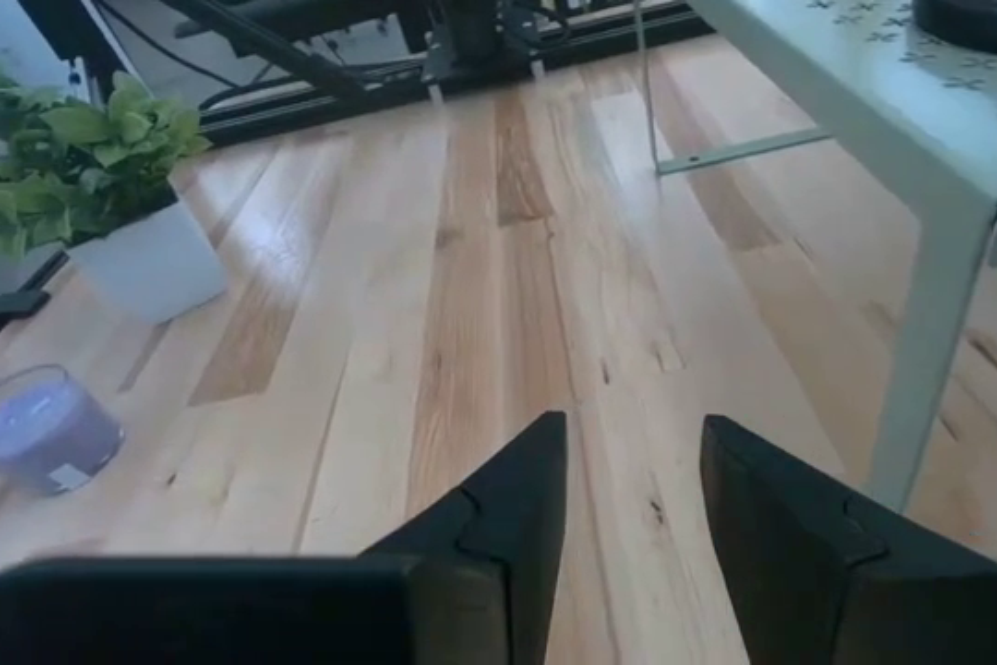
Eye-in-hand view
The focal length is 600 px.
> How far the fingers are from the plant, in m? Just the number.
0.358
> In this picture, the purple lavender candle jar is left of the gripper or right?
left
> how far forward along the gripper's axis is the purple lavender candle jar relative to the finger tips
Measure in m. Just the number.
0.152
